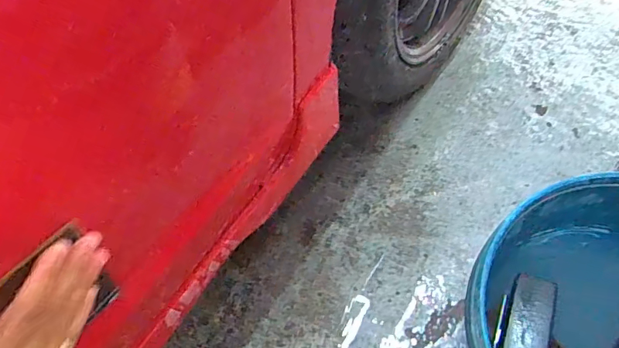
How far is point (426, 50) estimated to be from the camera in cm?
88.4

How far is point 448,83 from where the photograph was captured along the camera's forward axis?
96.1cm

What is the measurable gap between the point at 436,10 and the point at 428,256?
429 millimetres

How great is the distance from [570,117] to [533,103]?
7.5 cm

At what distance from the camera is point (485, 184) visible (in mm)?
836

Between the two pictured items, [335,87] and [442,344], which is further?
[442,344]

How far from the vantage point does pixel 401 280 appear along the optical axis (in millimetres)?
757

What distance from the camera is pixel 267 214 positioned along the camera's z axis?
64.2 cm

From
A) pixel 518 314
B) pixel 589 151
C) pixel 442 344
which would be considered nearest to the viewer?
pixel 518 314

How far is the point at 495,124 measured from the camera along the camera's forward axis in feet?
2.949

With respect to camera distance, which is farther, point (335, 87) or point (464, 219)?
point (464, 219)

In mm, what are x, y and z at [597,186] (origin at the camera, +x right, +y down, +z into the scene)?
(306, 14, 478)

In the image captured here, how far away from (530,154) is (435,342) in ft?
1.339

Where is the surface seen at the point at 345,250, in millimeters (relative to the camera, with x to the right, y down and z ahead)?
(64, 131, 800)

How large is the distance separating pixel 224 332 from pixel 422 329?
316 mm

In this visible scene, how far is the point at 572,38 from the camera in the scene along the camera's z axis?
0.999 metres

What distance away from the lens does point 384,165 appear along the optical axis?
871 mm

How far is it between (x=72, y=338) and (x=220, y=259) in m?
0.214

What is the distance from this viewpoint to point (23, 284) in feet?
1.097

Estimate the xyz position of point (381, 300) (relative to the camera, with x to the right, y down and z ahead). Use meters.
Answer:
(0.117, 0.205, 0.747)

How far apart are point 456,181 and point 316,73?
0.396 m

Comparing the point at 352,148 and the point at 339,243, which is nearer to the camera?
the point at 339,243

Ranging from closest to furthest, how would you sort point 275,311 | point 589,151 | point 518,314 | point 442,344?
point 518,314, point 442,344, point 275,311, point 589,151
